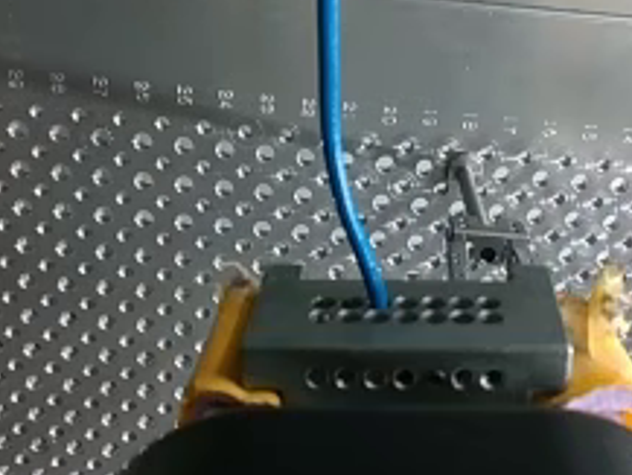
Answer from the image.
<question>How far would I have to move to get from the point at x=106, y=386 to the point at x=21, y=83 in a straight line?
1: 3.8 inches
2: 6.6 inches</question>
<answer>2</answer>
<question>Give the depth of the point at x=394, y=182 relative to the camera.
1: 32.2 inches
2: 17.4 inches</question>
<answer>2</answer>
<question>What distance is there between the point at x=281, y=115 and the point at x=435, y=182?
1: 3.3 inches
2: 7.1 inches
3: 15.2 inches</question>
<answer>1</answer>
<question>how far is the point at x=295, y=246 from the point at x=100, y=377 in real life
1: 18.5 inches
2: 8.0 inches
3: 5.2 inches
4: 12.2 inches</question>
<answer>3</answer>
<question>Estimate how far from the lens the point at x=281, y=115 is.
1: 8.0 inches
2: 17.1 inches</question>
<answer>2</answer>
<question>Estimate depth: the point at x=435, y=182.
1: 37.9 inches
2: 7.9 inches
3: 83.1 inches
4: 17.3 inches</question>
<answer>4</answer>
<question>Distance of the point at x=100, y=377 from the lens?
1: 82.8 inches
2: 9.3 inches
3: 40.0 inches
4: 19.3 inches</question>
<answer>4</answer>
